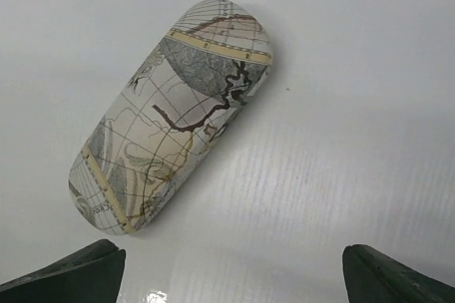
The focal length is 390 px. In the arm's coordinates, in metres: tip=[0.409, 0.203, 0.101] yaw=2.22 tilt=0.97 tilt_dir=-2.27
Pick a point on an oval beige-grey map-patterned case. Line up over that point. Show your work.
Oval beige-grey map-patterned case: at (208, 67)
Going straight down, the gripper lands at: (280, 244)
Gap right in the image: about -0.033 m
Gap up in the image: about 0.099 m
Image right, in the arm's axes = (cos(yaw), sin(yaw)) = (cos(2.22), sin(2.22)) = (-0.605, 0.797)
Image up, in the arm's axes = (-sin(yaw), cos(yaw)) = (-0.797, -0.605)
Move = gap right * image right + gap up * image up = -0.033 * (-0.605, 0.797) + 0.099 * (-0.797, -0.605) = (-0.059, -0.086) m
Goal = tip + move = (0.409, 0.203) + (-0.059, -0.086) = (0.350, 0.117) m
Distance to move = sqrt((-0.059)^2 + (-0.086)^2) = 0.104 m
Lined up before the move (within 0.02 m)? 0.104 >= 0.02, so no
